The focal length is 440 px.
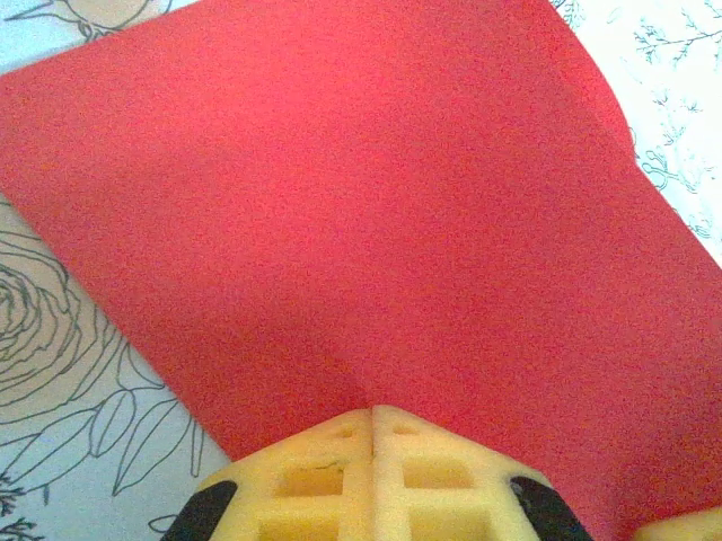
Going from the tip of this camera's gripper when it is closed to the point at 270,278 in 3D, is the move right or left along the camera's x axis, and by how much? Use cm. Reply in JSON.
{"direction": "left", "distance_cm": 2.0}

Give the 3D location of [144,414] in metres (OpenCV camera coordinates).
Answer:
(-0.038, 0.025, 0.075)

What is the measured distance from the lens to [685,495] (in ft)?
0.35

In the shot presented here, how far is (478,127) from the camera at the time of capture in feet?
0.34

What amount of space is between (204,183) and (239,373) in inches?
1.37

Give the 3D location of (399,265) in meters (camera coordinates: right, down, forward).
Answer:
(0.007, -0.001, 0.095)

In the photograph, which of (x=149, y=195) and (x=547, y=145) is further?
(x=547, y=145)

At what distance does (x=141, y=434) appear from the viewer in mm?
75

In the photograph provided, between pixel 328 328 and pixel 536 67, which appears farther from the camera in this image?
pixel 536 67

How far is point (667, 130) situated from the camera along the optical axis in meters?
0.16

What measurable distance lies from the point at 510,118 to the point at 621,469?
0.09 metres

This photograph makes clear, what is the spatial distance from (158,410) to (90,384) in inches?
0.46

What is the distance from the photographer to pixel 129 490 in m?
0.07

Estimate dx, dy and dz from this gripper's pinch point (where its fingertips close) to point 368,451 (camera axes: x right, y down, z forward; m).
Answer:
(-0.001, -0.005, -0.021)

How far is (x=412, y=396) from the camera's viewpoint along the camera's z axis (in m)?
0.09

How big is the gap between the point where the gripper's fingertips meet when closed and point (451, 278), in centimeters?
3.8

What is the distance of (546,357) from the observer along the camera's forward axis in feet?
0.34

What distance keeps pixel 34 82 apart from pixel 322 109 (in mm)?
48

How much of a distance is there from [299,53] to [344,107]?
1.3 centimetres

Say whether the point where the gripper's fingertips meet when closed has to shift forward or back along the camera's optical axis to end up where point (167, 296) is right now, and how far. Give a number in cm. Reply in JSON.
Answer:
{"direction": "back", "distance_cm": 1.9}

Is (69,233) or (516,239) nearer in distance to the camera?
(69,233)

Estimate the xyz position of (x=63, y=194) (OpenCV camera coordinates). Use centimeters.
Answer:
(-4.8, -1.2, 6.9)

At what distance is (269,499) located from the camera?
61mm

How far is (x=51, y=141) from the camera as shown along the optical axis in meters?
0.07

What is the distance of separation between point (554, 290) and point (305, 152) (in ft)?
0.23
